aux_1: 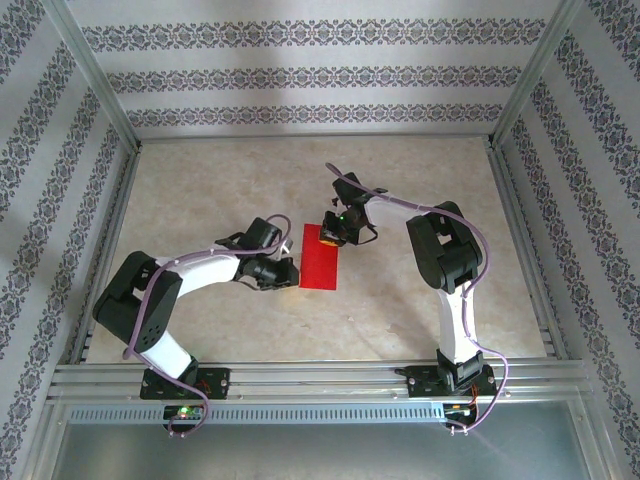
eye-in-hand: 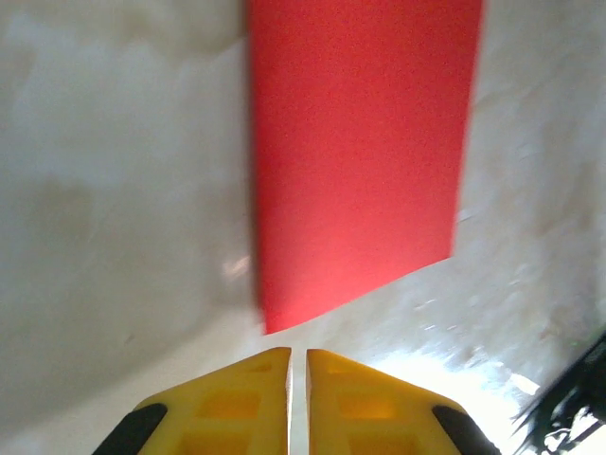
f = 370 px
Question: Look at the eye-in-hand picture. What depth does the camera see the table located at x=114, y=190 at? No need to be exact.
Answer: 80 mm

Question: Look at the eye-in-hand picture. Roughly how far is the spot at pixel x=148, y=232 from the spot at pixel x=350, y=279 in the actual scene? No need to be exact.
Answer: 72 mm

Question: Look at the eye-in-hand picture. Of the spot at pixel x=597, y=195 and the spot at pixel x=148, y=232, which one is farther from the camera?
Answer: the spot at pixel x=597, y=195

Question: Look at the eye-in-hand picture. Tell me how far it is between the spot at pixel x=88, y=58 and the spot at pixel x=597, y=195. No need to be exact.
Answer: 306 mm

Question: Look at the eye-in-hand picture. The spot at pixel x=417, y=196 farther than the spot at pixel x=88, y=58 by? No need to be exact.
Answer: 69 mm

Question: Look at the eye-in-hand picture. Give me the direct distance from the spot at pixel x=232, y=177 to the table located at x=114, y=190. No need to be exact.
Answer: 28 mm

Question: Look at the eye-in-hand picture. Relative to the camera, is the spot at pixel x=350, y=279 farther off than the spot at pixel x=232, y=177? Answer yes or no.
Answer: yes

